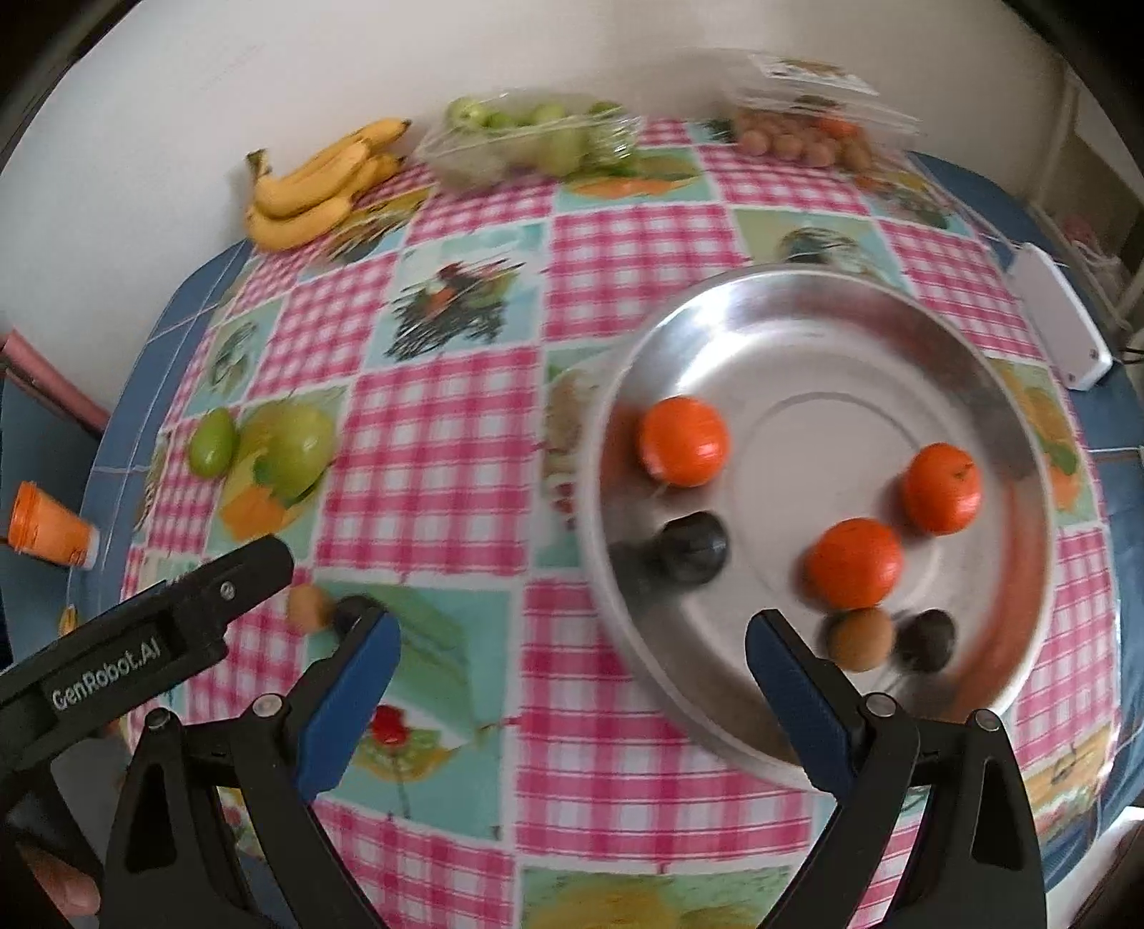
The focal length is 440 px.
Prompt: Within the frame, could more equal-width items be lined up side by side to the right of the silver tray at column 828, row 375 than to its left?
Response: No.

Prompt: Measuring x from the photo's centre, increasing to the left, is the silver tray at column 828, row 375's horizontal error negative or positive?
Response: Negative.

